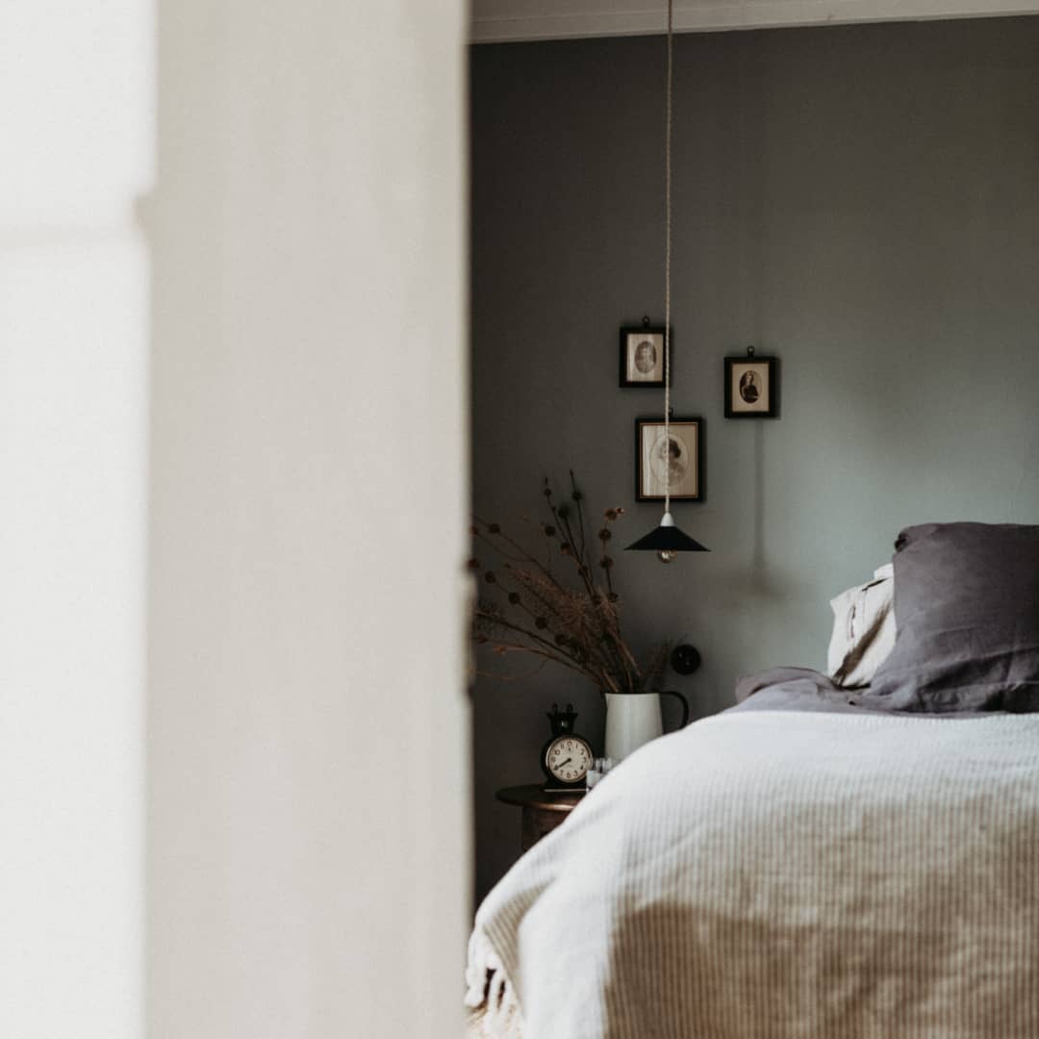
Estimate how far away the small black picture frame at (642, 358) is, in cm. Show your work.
Endpoints: (643, 320), (643, 388)
True size ≈ 21.2 cm
Apparent size = 388 - 320 = 68 px
Focal length ≈ 1180 px
Depth = focal length * true size / apparent size = 1180 * 21.2 / 68 = 367.9 cm
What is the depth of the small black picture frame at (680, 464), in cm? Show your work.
Endpoints: (677, 416), (677, 501)
True size ≈ 26.0 cm
Apparent size = 501 - 416 = 85 px
Depth = focal length * true size / apparent size = 1180 * 26.0 / 85 = 360.9 cm
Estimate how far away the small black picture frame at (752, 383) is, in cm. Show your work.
Endpoints: (752, 348), (752, 418)
True size ≈ 21.5 cm
Apparent size = 418 - 348 = 70 px
Depth = focal length * true size / apparent size = 1180 * 21.5 / 70 = 362.4 cm
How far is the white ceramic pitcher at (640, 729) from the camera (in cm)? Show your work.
Endpoints: (604, 722), (688, 722)
True size ≈ 23.8 cm
Apparent size = 688 - 604 = 84 px
Depth = focal length * true size / apparent size = 1180 * 23.8 / 84 = 334.3 cm
